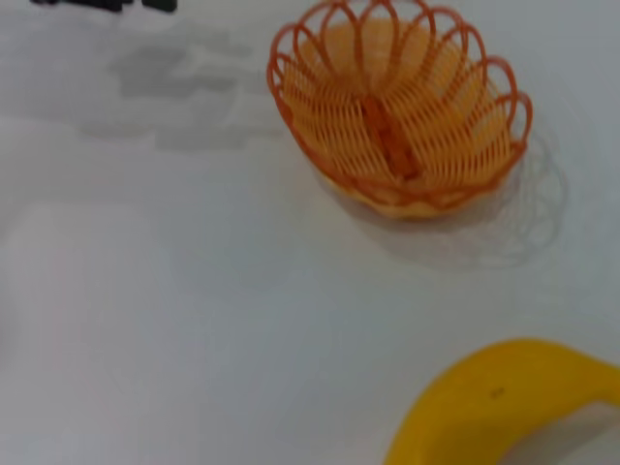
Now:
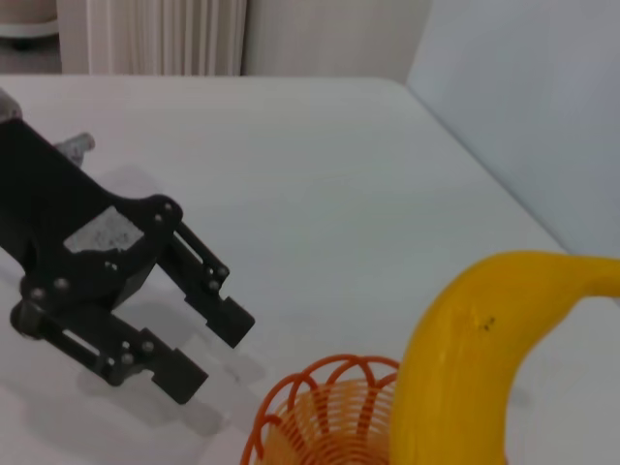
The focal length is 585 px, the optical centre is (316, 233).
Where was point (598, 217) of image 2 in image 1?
out of view
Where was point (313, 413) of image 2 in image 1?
[316, 55]
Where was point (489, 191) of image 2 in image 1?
out of view
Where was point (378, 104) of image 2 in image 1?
out of view
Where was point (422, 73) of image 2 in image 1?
out of view
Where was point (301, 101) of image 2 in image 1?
out of view
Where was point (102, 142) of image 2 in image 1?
out of view
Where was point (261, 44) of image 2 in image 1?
out of view
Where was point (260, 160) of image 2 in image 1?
out of view
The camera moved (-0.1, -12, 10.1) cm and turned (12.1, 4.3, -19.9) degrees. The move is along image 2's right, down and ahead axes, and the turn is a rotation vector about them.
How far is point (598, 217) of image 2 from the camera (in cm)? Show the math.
Same point in image 1: out of view, so can't triangulate
Depth ≈ 45.0 cm
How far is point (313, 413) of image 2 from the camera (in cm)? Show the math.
Same point in image 1: (316, 55)
Lens distortion: small
Without the rotation = (316, 55) rotated by (-12.1, -4.3, 19.9) degrees = (311, 184)
Disparity in y = 184 - 413 = -229 px
Pixels from centre = 184 - 233 = -49 px
Depth = (focal length · move down - pixels from centre · move ahead) / disparity = (585 · (-12) - (-49) · 10.1) / (-229) = (-7020 - (-494.9)) / (-229) = -6525.1 / (-229) = 28.5 cm
